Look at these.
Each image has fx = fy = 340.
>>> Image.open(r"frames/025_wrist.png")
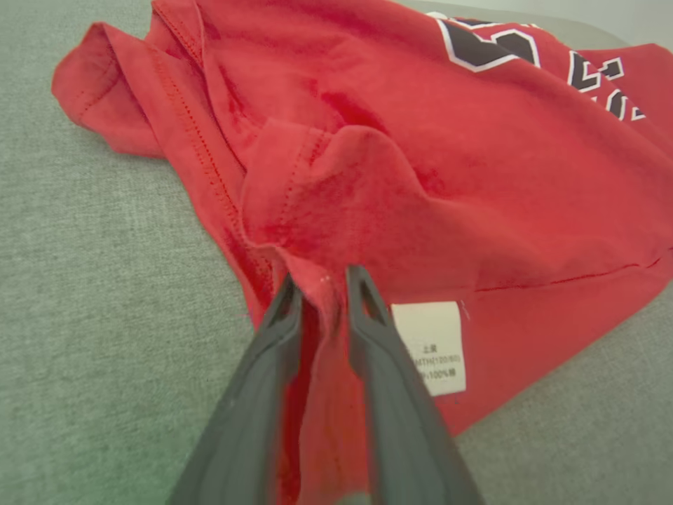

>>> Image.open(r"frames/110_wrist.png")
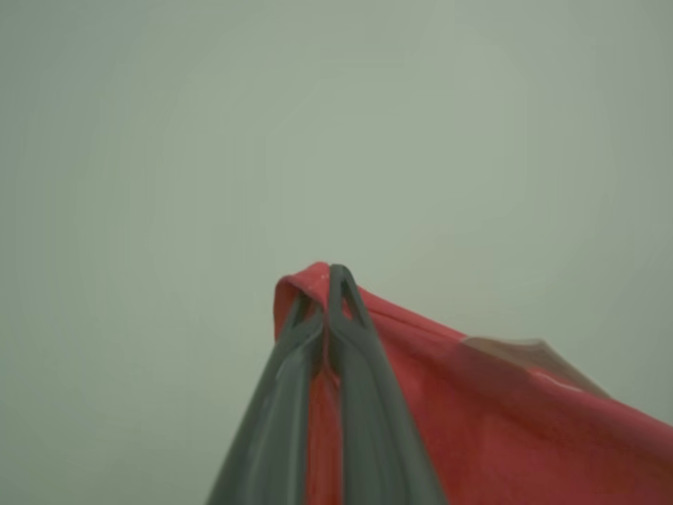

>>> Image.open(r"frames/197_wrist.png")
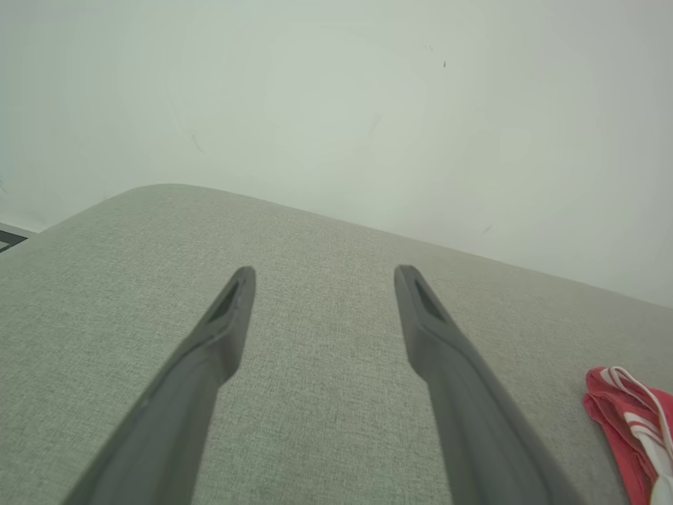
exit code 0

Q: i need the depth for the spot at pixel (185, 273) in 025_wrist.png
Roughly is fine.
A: 12 cm.
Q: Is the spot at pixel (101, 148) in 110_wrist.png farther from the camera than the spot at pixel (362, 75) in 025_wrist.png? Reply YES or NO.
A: YES.
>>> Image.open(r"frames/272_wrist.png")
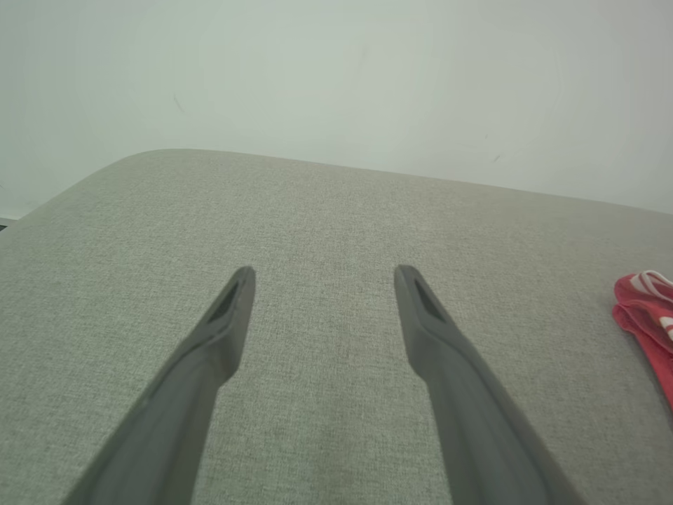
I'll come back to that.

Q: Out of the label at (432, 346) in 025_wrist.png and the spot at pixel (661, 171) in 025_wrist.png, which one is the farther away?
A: The spot at pixel (661, 171) in 025_wrist.png.
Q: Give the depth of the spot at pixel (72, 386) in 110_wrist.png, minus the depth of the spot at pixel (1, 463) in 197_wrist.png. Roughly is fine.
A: 7 cm.
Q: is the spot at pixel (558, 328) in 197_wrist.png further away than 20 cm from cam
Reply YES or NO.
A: YES.
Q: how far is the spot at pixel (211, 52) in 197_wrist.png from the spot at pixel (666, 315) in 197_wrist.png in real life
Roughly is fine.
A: 82 cm.
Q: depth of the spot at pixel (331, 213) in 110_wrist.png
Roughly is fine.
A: 42 cm.
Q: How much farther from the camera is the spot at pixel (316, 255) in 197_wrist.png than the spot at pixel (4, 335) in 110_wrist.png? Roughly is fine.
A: 15 cm.
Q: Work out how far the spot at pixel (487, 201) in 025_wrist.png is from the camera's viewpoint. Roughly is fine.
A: 17 cm.
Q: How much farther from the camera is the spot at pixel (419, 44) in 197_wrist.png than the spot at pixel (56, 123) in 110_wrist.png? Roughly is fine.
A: 23 cm.
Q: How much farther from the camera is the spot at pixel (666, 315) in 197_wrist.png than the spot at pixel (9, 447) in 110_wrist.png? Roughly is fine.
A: 29 cm.
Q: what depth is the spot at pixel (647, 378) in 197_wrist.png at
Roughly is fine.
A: 31 cm.
